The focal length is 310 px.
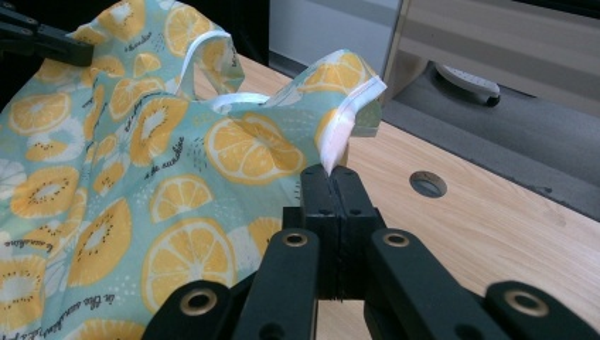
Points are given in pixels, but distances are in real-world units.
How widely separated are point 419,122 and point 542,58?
0.520 metres

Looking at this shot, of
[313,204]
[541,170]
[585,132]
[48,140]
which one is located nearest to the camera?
[313,204]

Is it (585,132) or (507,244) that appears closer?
(507,244)

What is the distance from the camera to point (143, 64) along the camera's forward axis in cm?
26.4

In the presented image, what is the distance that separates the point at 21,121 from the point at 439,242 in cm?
44.3

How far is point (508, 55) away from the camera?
1.132 metres

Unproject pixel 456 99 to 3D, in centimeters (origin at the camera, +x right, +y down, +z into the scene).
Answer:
(84.8, -37.7, 165.5)

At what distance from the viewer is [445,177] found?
0.423 m

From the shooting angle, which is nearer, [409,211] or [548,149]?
[409,211]

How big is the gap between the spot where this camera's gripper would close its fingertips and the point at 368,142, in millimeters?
374

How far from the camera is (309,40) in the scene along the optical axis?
1589 millimetres

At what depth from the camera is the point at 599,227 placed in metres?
0.375

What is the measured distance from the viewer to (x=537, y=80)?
1122 mm

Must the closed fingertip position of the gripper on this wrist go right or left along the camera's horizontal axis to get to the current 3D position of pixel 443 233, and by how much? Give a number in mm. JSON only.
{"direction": "right", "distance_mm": 159}

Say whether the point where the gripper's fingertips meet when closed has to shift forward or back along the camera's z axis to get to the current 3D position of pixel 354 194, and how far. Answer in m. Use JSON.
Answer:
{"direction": "back", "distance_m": 0.022}

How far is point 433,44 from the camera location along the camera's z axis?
126.5cm

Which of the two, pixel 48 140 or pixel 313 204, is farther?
pixel 48 140

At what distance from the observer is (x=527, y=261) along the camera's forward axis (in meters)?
0.335

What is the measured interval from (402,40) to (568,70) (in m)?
0.593

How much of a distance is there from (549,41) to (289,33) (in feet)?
3.690

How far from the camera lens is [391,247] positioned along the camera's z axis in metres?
0.067

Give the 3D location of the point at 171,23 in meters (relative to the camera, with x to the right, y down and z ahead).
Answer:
(-0.111, -0.128, 0.267)

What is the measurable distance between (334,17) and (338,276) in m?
1.553

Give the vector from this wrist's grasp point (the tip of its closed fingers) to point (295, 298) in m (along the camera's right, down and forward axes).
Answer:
(-0.010, 0.016, -0.059)

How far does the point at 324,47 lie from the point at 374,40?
0.276 meters

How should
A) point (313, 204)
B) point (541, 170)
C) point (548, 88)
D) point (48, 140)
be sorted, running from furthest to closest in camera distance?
point (541, 170) > point (548, 88) > point (48, 140) > point (313, 204)

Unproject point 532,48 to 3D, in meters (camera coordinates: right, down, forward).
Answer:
(0.822, -0.426, 1.075)
